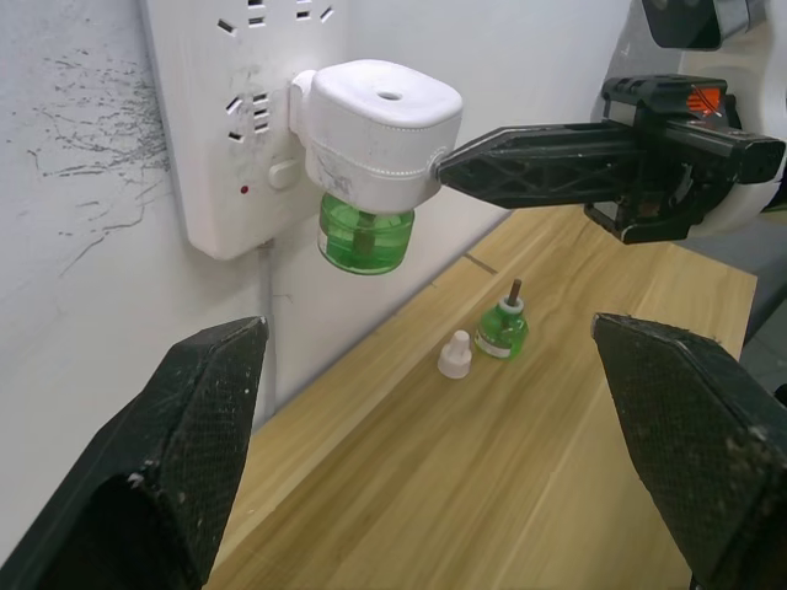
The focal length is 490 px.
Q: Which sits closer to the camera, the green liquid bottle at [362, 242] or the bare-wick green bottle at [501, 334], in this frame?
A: the green liquid bottle
